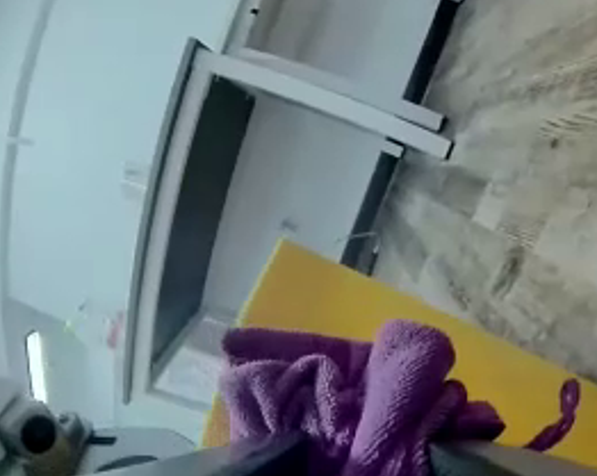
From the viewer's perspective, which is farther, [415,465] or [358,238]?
[358,238]

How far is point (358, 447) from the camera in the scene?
8.5 centimetres

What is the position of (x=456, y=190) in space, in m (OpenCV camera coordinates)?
(0.355, -0.114, 0.723)

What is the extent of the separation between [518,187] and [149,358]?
1.175 meters

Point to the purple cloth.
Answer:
[345, 374]

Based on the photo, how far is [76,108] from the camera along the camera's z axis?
1675mm

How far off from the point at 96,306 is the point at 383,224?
1.500m

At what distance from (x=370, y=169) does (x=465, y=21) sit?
0.777m

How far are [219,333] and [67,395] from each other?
69.02 inches

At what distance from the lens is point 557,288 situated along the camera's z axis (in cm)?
30.7

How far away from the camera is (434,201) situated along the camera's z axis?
85.8 cm

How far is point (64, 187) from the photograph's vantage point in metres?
1.782

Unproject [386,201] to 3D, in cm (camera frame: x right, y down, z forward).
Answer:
(40.0, -17.2, 154.6)

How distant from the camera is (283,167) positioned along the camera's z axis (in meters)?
1.638

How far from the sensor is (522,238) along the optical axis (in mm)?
407

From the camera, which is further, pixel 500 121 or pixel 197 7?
pixel 197 7

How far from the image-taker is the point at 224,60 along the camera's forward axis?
0.860m

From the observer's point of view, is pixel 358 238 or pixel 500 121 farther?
pixel 358 238
